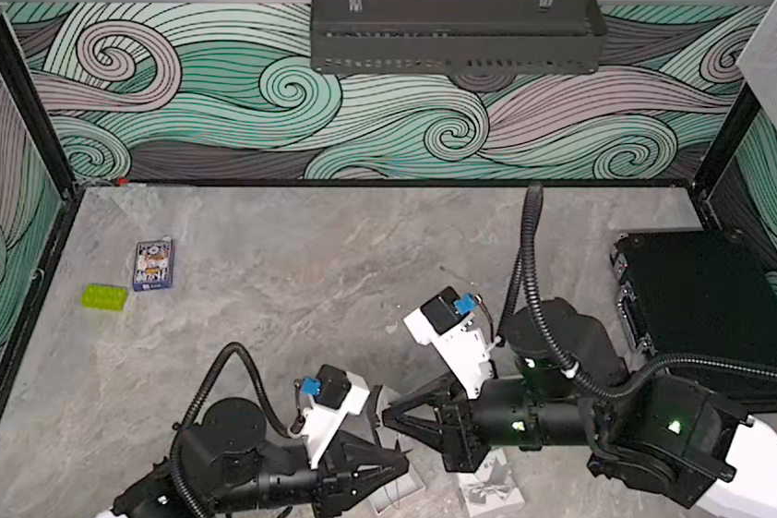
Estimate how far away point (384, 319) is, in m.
1.050
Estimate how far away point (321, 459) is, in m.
0.641
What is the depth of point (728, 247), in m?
1.070
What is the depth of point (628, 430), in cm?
49.1
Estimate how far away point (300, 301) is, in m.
1.071
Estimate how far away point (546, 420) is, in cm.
53.8
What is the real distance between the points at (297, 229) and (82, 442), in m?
0.479
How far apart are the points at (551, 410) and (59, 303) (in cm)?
82.4
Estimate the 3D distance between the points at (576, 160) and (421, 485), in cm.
68.7
